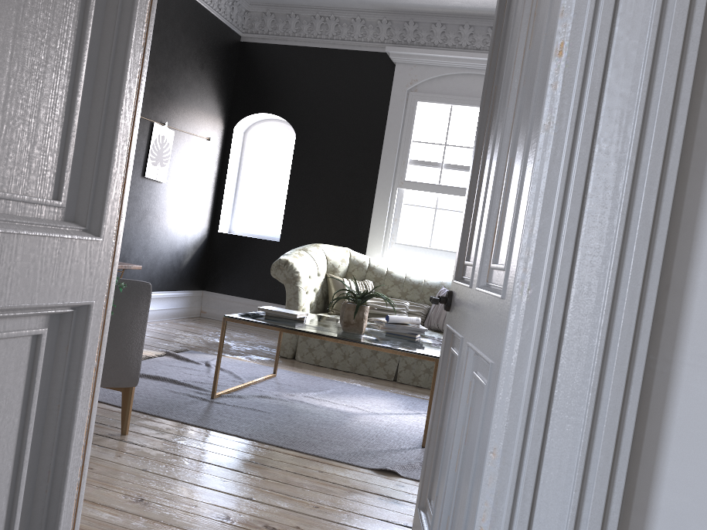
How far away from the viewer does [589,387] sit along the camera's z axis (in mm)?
817

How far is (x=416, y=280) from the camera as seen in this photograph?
23.8ft

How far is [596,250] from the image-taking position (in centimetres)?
82

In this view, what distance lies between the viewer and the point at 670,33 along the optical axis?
0.78m

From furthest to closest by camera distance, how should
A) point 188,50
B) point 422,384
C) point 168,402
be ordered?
point 188,50, point 422,384, point 168,402

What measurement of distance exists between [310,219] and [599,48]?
24.5ft

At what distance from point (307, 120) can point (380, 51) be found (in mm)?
1180

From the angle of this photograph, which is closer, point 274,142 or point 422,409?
point 422,409

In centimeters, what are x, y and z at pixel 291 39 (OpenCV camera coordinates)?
(-75, -274, 832)

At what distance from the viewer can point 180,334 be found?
22.8 feet

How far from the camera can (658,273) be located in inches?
31.1

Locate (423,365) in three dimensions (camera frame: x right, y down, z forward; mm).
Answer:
(631, 899, 6145)

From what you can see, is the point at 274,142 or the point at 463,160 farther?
the point at 274,142

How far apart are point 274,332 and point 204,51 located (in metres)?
3.33

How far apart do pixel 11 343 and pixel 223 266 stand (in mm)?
7026

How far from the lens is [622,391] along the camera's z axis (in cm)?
79

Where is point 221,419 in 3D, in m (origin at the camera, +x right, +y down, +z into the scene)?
(-0.78, 0.92, 4.05)

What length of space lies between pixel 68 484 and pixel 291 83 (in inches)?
281

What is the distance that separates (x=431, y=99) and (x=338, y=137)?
46.8 inches

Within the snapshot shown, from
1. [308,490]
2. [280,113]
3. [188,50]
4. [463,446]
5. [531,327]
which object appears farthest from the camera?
[280,113]

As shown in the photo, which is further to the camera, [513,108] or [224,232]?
[224,232]

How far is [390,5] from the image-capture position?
7.74m

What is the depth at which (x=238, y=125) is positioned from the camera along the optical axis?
28.1ft
